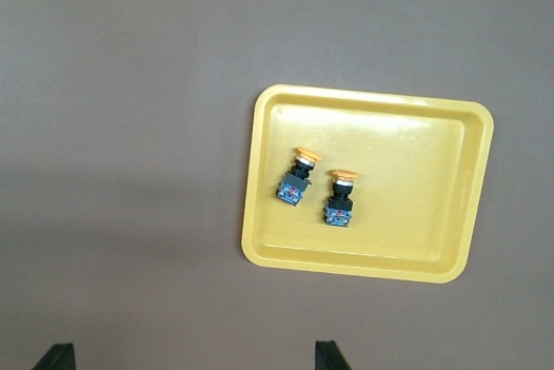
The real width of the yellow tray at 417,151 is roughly 13.2 inches.
